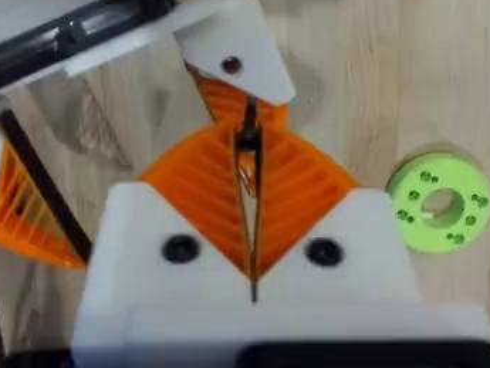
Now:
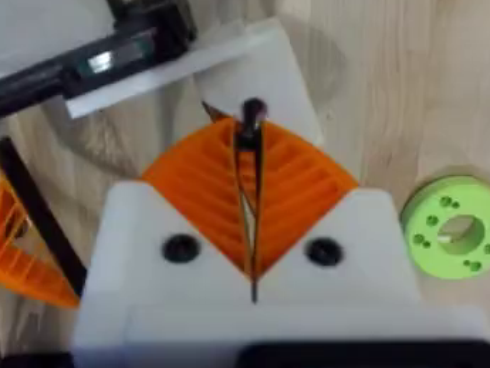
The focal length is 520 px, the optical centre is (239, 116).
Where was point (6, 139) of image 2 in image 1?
[9, 111]
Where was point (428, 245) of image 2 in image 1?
[411, 220]
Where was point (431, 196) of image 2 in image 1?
[411, 172]
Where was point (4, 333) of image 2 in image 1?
[7, 331]
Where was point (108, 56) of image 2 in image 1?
[99, 18]
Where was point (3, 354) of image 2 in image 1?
[7, 352]
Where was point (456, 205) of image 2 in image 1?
[435, 179]
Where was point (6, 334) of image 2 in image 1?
[9, 333]
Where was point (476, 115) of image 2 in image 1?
[448, 93]
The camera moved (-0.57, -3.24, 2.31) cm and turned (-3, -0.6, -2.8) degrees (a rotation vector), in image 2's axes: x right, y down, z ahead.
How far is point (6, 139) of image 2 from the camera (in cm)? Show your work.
Match in image 1: (9, 111)
Lens distortion: small
Without the rotation = (9, 111) rotated by (3, 0.6, 2.8) degrees = (16, 73)
Parallax in y = 73 − 139 = -66 px
Pixels from centre = 73 − 116 = -43 px
Depth = (focal length × move down − pixels from centre × move ahead) / parallax = (520 × (-3.24) − (-43) × 2.31) / (-66) = (-1684.8 − (-99.33)) / (-66) = -1585.47 / (-66) = 24.0 cm
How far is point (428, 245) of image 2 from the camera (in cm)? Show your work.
Match in image 1: (411, 220)
Lens distortion: small
Without the rotation = (411, 220) rotated by (3, 0.6, 2.8) degrees = (411, 201)
Parallax in y = 201 − 245 = -44 px
Pixels from centre = 201 − 116 = 85 px
Depth = (focal length × move down − pixels from centre × move ahead) / parallax = (520 × (-3.24) − 85 × 2.31) / (-44) = (-1684.8 − 196.35) / (-44) = -1881.15 / (-44) = 42.8 cm
